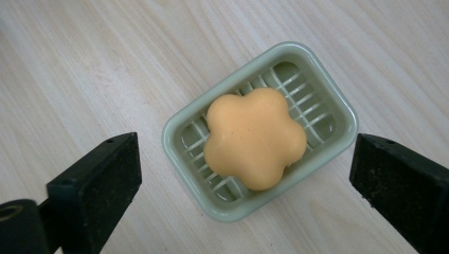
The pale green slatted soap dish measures 9 centimeters across.
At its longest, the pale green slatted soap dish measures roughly 12 centimeters.
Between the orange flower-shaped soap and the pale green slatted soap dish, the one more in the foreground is the orange flower-shaped soap.
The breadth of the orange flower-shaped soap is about 6 centimeters.
